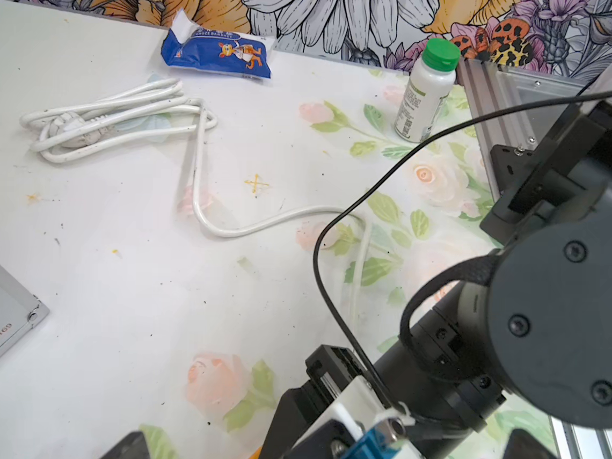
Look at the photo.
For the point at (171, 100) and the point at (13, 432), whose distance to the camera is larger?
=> point at (171, 100)
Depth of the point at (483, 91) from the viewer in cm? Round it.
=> 56
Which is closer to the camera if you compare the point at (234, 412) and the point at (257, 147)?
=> point at (234, 412)
